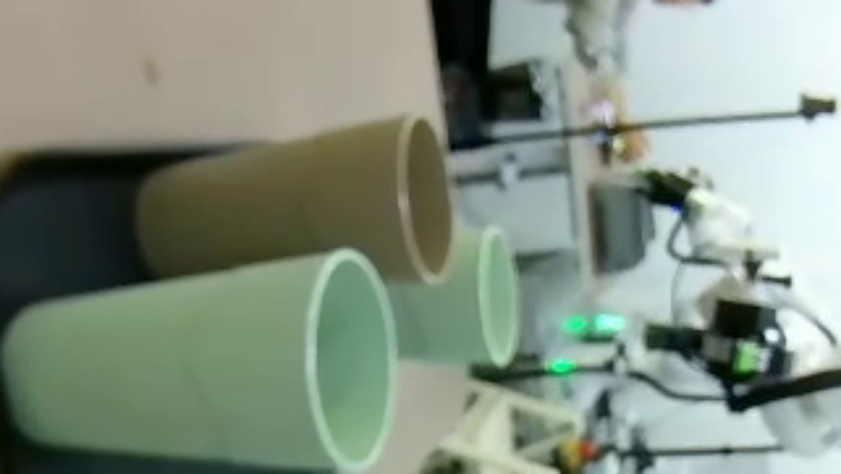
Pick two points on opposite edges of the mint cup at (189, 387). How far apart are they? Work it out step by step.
Actual size ≈ 15.3 cm
Opposite edges: (14, 418), (396, 352)
Apparent size = √((396 - 14)² + (418 - 352)²) = 388 px
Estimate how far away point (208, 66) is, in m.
0.55
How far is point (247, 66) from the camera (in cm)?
58.9
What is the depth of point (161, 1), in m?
0.50
